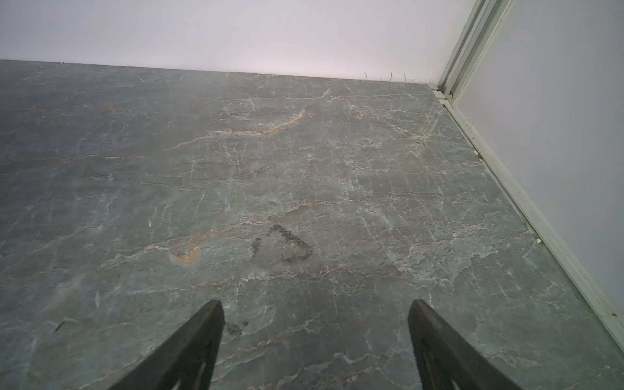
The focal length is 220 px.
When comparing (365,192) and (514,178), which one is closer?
(365,192)

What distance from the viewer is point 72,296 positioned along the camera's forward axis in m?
0.152

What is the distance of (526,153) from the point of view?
26.5 centimetres

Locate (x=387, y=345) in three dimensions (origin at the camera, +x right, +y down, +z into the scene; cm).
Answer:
(4.9, 9.6, 14.5)

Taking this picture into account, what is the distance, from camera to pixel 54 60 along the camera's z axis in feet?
1.170

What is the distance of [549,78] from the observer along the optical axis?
0.247 meters

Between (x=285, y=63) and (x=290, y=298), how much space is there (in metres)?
0.344

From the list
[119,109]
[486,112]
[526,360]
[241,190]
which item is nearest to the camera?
[526,360]

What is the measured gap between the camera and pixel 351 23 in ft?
1.100

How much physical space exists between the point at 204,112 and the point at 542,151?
417 millimetres

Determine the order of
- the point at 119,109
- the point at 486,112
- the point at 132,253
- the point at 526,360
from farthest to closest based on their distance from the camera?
1. the point at 486,112
2. the point at 119,109
3. the point at 132,253
4. the point at 526,360

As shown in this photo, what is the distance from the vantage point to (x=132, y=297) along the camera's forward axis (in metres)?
0.153

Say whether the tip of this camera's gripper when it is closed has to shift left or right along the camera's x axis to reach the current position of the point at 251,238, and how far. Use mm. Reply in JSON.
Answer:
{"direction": "left", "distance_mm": 54}

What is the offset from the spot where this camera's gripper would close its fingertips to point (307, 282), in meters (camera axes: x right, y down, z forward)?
(-0.005, 0.015, 0.071)

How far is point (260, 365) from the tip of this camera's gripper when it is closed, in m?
0.072

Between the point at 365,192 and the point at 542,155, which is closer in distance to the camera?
the point at 365,192

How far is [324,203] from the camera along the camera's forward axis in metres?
0.214

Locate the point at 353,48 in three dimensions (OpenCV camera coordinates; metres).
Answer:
(0.065, -0.214, 0.357)

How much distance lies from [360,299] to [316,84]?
0.316 metres

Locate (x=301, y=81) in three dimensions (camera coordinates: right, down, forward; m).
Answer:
(-0.020, -0.169, 0.367)

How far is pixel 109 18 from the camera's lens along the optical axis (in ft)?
1.068

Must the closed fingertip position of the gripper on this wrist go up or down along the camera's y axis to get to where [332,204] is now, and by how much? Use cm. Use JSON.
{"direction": "up", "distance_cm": 3.7}

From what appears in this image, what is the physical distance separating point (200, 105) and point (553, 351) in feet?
1.369

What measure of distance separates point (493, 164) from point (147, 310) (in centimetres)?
37.1

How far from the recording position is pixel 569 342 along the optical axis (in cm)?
15.3

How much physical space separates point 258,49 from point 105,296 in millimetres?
352

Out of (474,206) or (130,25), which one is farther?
(130,25)
